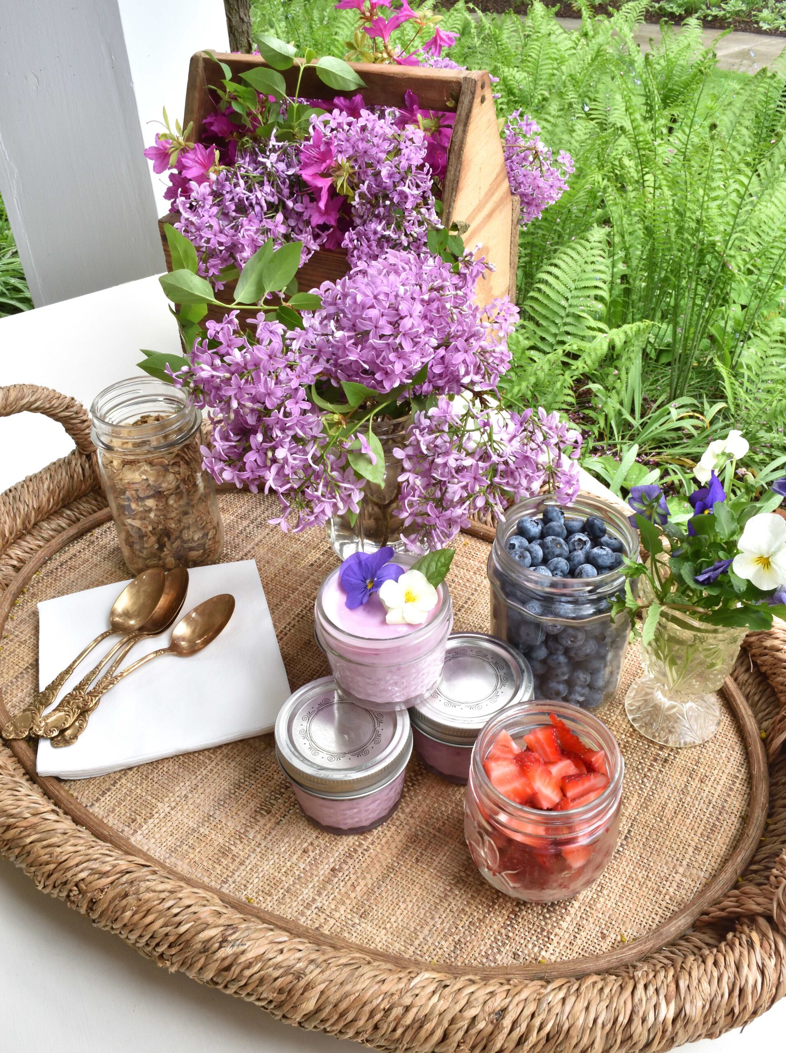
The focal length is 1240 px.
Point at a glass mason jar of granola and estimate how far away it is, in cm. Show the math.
Position in the image: (156, 474)
Endpoints: (131, 379), (179, 564)
Size in pixels = sqrt((179 - 131)^2 + (564 - 379)^2) = 191 px
Real size ≈ 13.7 cm
Distance = focal length * real size / size in pixels = 1240 * 13.7 / 191 = 88.9 cm
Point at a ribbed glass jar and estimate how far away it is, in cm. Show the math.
Position in the image: (562, 612)
Endpoints: (543, 496), (583, 707)
Size in pixels = sqrt((583 - 543)^2 + (707 - 496)^2) = 215 px
Real size ≈ 13.7 cm
Distance = focal length * real size / size in pixels = 1240 * 13.7 / 215 = 79.0 cm
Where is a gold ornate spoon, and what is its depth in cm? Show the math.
Position in the image: (178, 645)
Endpoints: (52, 740), (233, 599)
Size in pixels = sqrt((233 - 52)^2 + (740 - 599)^2) = 229 px
Real size ≈ 16.0 cm
Distance = focal length * real size / size in pixels = 1240 * 16.0 / 229 = 86.6 cm
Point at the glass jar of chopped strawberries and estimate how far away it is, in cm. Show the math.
Position in the image: (543, 800)
Endpoints: (534, 901), (553, 701)
Size in pixels = sqrt((553 - 534)^2 + (901 - 701)^2) = 201 px
Real size ≈ 11.5 cm
Distance = focal length * real size / size in pixels = 1240 * 11.5 / 201 = 70.9 cm
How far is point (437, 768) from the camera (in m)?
0.795
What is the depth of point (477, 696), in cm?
78.2
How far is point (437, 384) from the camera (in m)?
0.747
